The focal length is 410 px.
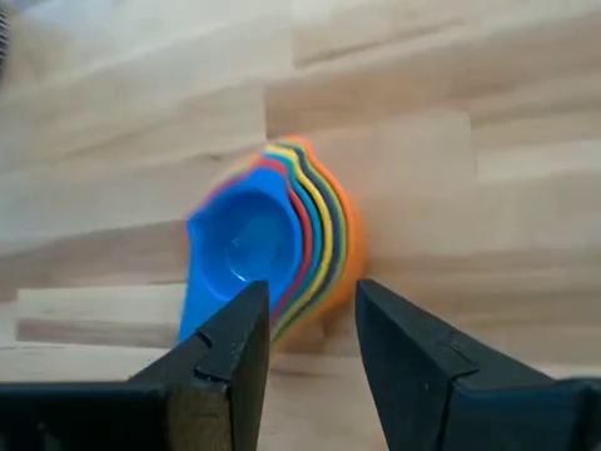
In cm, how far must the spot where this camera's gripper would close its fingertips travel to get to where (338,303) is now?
12.7

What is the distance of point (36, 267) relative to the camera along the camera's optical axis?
0.333 m

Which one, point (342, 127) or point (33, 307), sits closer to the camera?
point (342, 127)

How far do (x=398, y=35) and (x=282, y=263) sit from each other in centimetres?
15.3

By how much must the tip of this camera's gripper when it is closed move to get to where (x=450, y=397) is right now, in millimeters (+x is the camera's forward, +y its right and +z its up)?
(-49, 18, -6)

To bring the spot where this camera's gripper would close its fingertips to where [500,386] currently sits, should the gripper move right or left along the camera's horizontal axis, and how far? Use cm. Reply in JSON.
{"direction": "right", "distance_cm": 2.4}

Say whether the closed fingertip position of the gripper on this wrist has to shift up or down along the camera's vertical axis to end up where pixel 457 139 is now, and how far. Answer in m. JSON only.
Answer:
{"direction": "up", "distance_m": 0.064}

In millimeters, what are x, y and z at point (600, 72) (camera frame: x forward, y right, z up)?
(197, 141, 72)

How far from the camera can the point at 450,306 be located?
21.1cm

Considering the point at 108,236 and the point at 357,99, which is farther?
the point at 108,236

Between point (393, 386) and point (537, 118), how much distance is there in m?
0.180

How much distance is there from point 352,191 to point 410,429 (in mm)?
173

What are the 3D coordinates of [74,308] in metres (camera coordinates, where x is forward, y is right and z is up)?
(0.312, -0.181, -0.066)

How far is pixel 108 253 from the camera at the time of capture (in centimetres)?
30.4

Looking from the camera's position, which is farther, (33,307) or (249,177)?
(33,307)

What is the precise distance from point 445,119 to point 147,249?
0.702ft

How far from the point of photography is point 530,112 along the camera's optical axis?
20.7 cm

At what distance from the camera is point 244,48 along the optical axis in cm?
27.4

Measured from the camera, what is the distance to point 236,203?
184mm

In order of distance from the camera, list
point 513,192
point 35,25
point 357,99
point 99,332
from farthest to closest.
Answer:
point 35,25 → point 99,332 → point 357,99 → point 513,192

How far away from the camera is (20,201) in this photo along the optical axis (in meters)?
0.351

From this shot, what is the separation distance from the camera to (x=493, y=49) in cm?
21.5

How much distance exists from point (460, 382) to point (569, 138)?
187mm

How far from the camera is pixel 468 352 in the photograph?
2.68 inches

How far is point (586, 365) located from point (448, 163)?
11.2 cm

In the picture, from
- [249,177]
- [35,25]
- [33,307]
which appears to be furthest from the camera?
[35,25]

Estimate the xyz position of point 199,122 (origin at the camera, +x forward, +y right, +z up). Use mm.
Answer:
(283, -71, 73)
